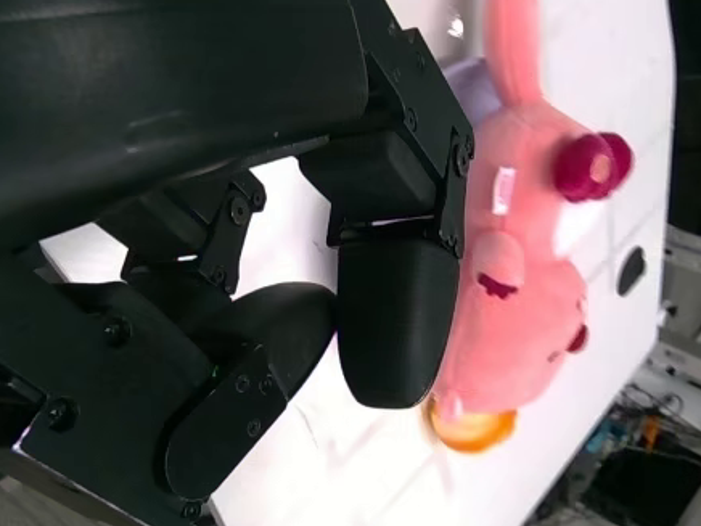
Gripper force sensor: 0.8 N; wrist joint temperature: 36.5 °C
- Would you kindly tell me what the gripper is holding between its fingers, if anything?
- The gripper doesn't appear to be holding anything between its fingers.
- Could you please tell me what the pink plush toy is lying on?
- A white surface
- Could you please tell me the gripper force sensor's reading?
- 0.8 N
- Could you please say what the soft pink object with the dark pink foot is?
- It is a pink stuffed toy.
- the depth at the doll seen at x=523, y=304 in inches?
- About 13.2 inches
